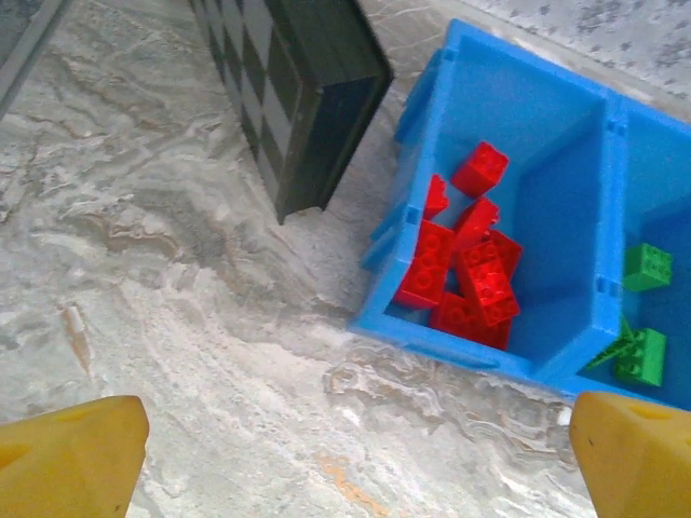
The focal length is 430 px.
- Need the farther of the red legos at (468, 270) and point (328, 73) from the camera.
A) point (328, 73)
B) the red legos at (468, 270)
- B)
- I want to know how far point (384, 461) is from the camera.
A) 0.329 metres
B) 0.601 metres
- A)
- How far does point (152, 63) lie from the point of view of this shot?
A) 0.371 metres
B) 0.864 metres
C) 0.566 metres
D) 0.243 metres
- A)
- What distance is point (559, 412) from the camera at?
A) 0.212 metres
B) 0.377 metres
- B)
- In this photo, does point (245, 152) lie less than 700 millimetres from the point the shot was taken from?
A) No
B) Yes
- B)
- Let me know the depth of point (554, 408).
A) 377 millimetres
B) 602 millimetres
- A)
